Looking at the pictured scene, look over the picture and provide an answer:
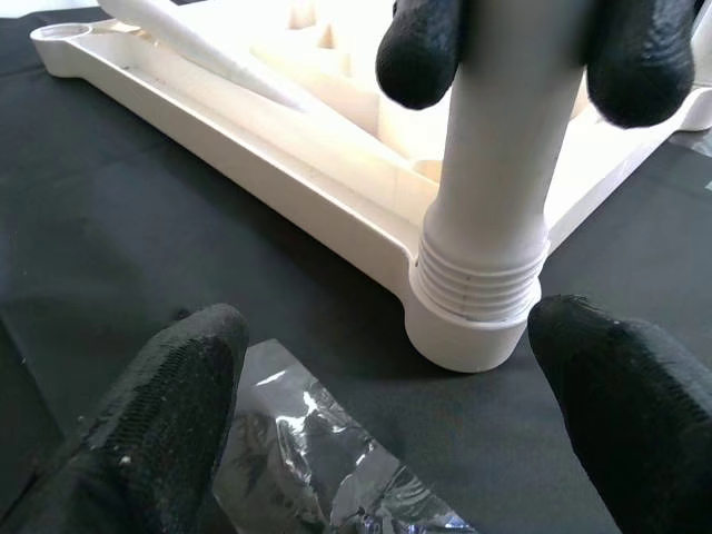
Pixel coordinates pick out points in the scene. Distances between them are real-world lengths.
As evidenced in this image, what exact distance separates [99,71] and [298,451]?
0.363 m

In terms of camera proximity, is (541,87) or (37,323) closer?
(541,87)

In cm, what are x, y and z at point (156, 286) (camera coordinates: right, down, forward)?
(-10.2, 0.9, 22.3)

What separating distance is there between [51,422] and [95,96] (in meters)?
0.311

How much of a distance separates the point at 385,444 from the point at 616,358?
0.374 ft

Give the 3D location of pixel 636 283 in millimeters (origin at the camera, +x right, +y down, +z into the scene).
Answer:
(146, 8, 238)

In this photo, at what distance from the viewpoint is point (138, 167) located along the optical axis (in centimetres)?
30.1

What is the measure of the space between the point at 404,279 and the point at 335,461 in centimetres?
7.8

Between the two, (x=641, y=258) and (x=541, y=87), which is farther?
(x=641, y=258)

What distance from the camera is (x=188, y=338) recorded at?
0.076 meters

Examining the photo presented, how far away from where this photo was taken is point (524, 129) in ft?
0.366

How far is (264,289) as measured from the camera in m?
0.222

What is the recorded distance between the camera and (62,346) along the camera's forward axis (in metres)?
0.197

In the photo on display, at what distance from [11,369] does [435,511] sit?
0.181 m

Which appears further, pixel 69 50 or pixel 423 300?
pixel 69 50

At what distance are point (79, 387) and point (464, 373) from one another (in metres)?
0.159

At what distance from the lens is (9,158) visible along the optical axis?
12.21 inches

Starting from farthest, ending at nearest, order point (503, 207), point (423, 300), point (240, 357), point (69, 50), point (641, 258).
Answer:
point (69, 50), point (641, 258), point (423, 300), point (503, 207), point (240, 357)

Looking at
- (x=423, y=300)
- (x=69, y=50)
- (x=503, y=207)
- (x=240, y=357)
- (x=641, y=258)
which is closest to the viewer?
(x=240, y=357)

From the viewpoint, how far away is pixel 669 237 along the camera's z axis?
0.871 feet

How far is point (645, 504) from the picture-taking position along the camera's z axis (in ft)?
0.211

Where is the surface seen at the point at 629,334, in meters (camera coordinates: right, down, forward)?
(0.042, 0.011, 0.071)

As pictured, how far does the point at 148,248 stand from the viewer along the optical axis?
0.796ft
